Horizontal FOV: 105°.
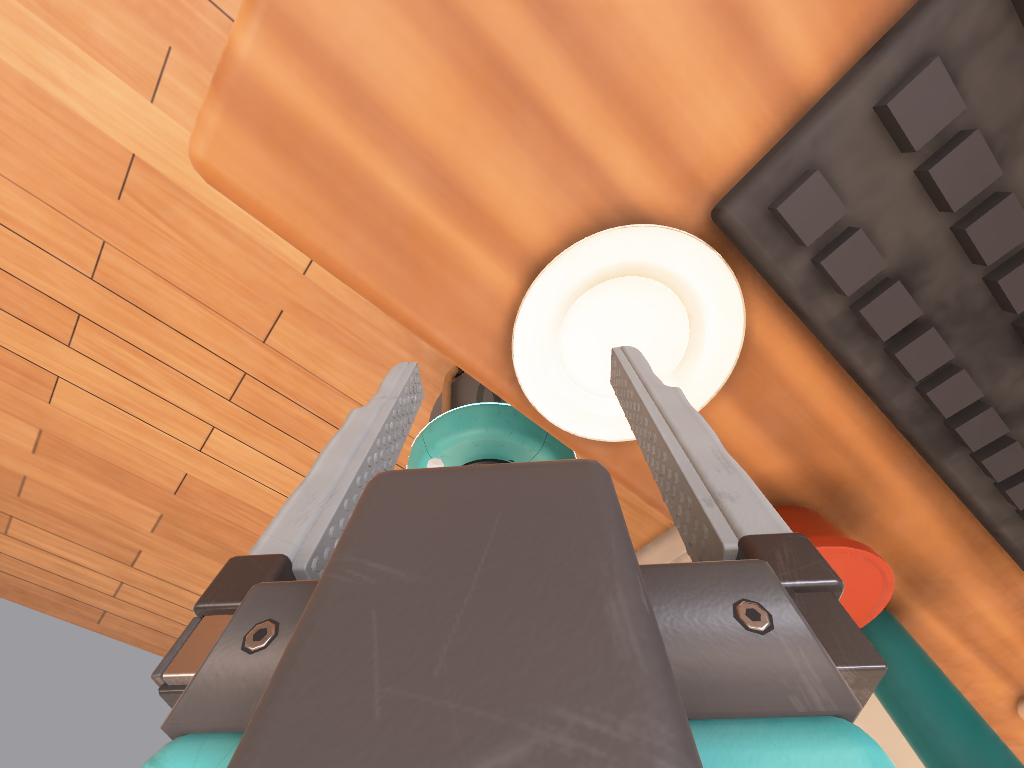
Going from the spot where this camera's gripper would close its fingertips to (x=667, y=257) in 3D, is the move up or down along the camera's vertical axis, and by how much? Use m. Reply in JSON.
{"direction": "up", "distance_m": 0.065}

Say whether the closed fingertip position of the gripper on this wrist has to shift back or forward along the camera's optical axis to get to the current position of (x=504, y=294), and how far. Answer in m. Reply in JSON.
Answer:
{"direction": "forward", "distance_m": 0.072}

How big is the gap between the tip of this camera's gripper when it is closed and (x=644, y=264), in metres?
0.11

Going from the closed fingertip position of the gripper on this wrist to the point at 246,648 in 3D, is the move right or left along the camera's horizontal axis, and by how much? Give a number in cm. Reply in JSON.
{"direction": "left", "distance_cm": 3.7}

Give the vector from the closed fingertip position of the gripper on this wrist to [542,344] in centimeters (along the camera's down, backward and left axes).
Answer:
(-1.9, -7.4, -1.8)

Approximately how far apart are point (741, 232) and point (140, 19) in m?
1.19

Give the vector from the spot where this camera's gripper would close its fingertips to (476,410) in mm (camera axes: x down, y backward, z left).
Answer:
(56, -587, 69)

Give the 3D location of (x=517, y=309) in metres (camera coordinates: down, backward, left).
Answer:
(-0.046, -0.245, -0.003)

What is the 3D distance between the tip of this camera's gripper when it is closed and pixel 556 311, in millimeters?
79

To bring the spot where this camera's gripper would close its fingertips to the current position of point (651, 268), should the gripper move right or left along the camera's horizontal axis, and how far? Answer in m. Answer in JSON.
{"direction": "right", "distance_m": 0.077}

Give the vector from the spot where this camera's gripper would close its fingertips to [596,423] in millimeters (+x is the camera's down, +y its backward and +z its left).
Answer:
(32, -99, -56)

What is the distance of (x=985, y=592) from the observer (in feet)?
1.20

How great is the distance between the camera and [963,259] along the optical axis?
212mm

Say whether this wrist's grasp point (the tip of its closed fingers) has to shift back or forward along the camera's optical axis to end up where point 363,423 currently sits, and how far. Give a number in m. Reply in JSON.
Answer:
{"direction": "back", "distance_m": 0.045}

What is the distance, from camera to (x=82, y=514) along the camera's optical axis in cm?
138.1

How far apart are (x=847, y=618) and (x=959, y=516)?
0.41 meters

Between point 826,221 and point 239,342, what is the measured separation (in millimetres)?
1258

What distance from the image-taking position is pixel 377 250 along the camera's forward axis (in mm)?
230

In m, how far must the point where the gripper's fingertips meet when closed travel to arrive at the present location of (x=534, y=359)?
0.08

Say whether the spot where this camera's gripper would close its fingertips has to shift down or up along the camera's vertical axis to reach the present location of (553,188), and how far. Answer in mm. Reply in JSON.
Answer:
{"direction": "up", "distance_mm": 101}
